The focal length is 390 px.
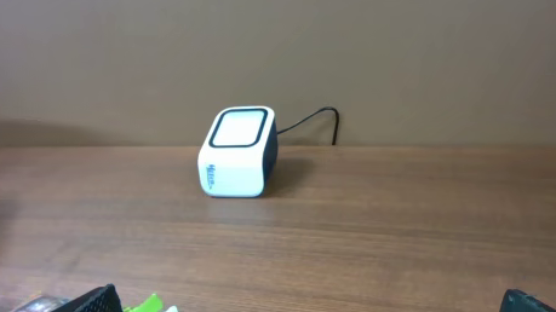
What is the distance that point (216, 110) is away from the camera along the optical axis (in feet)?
2.236

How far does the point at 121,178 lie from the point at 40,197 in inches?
4.51

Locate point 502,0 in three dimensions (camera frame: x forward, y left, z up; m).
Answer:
(0.484, -0.289, 0.201)

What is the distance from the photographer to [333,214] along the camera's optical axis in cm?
45.8

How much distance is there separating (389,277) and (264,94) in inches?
14.94

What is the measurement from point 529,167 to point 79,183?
657mm

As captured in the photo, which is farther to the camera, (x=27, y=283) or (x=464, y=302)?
(x=27, y=283)

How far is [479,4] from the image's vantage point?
0.494m

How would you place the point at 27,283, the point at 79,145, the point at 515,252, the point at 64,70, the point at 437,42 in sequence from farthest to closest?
the point at 79,145
the point at 64,70
the point at 437,42
the point at 27,283
the point at 515,252

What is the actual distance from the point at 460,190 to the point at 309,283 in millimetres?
235

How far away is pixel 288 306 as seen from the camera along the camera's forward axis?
33.8cm

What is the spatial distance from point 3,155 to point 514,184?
89.1 centimetres

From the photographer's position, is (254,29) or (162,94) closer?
(254,29)

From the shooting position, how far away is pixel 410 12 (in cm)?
52.4

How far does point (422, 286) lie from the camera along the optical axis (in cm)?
33.6

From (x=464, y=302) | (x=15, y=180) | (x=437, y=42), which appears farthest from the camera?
(x=15, y=180)

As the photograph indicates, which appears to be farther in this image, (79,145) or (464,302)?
(79,145)

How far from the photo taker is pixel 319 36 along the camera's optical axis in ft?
1.889

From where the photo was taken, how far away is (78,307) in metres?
0.082

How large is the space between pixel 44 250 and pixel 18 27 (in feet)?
1.488

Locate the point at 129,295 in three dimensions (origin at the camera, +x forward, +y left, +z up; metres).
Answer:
(0.381, 0.140, -0.133)

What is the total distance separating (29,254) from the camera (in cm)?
47.2

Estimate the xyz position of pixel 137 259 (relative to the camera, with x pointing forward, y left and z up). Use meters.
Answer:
(0.434, 0.150, -0.112)
